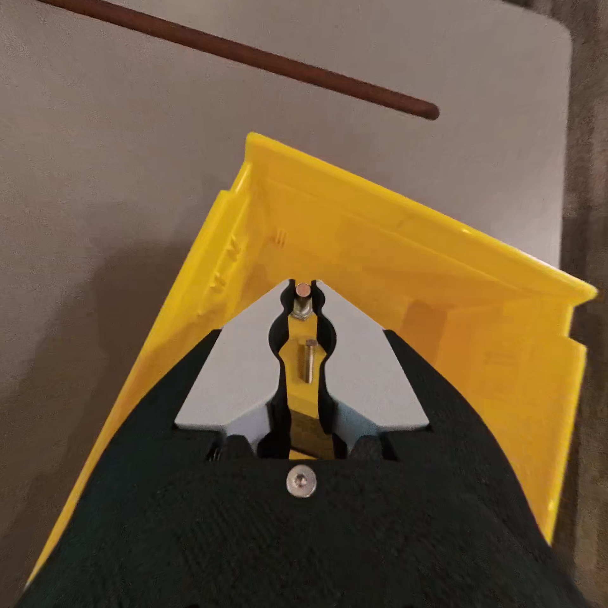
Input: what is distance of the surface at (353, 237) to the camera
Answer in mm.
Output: 181
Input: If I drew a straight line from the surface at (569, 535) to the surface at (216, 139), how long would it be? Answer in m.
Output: 1.589
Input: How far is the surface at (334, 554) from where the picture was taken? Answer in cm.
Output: 4.1
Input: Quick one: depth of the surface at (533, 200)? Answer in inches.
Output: 10.7
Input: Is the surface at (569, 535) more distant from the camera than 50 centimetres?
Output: yes
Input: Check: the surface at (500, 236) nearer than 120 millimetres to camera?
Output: no
